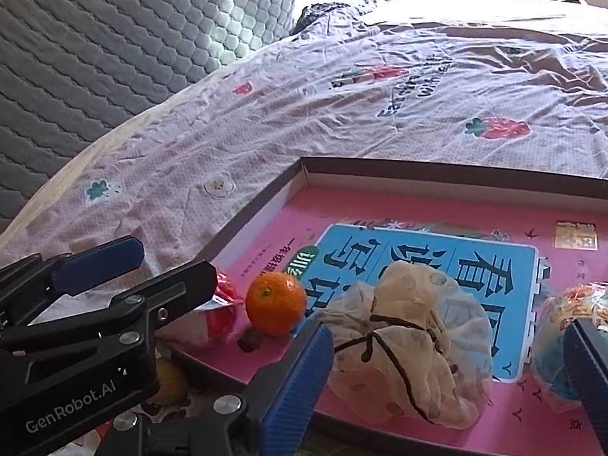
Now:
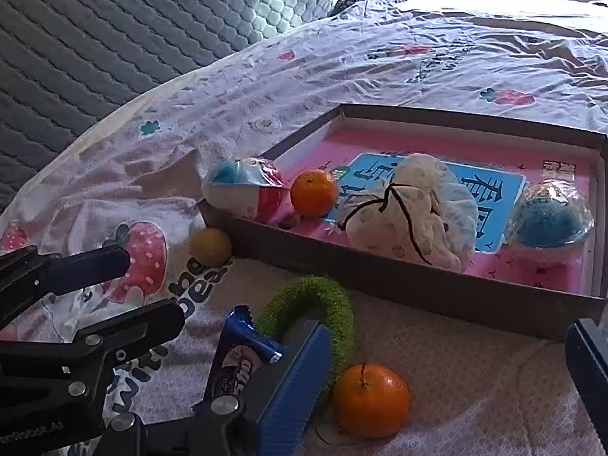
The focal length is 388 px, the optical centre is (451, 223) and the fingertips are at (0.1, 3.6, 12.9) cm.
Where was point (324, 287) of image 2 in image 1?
out of view
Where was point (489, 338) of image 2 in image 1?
out of view
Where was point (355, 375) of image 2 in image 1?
out of view
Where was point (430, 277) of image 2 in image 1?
[440, 451]
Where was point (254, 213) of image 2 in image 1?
[205, 339]
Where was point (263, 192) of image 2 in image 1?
[212, 316]
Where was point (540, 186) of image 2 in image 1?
[575, 298]
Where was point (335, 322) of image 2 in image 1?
out of view
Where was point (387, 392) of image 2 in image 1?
out of view
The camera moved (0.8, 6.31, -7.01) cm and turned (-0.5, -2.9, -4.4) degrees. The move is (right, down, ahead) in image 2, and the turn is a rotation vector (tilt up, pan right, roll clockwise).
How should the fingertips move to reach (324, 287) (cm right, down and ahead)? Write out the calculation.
Match in image 1: out of view, so can't triangulate
Estimated depth ≈ 20.5 cm
Right of the camera ≈ -7.0 cm
Down from the camera ≈ 3.6 cm
Offset = (right, down, depth) − fingertips = (-7.0, 3.6, 20.5) − (0.1, 3.6, 12.9) = (-7.1, 0.0, 7.6) cm
Between the fingers? no
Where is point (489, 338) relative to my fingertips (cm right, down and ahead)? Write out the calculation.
Match in image 1: out of view, so can't triangulate
Estimated depth ≈ 21.0 cm
Right of the camera ≈ 2.1 cm
Down from the camera ≈ 6.5 cm
Offset = (right, down, depth) − fingertips = (2.1, 6.5, 21.0) − (0.1, 3.6, 12.9) = (2.0, 2.9, 8.1) cm
Between the fingers? no
